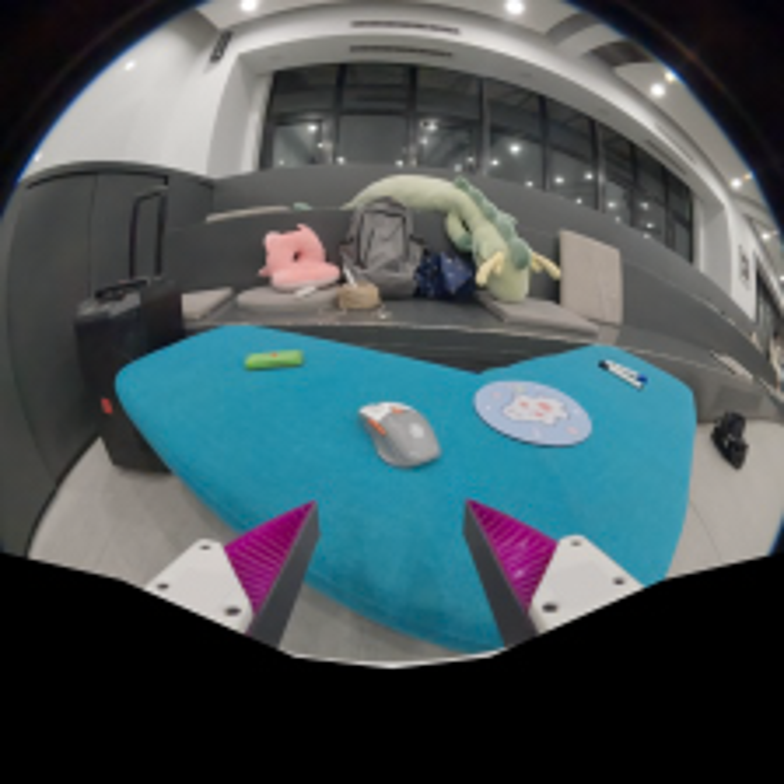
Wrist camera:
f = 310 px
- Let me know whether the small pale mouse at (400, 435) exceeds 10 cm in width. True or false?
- false
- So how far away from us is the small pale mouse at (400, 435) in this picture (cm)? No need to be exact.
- Close to 34 cm.
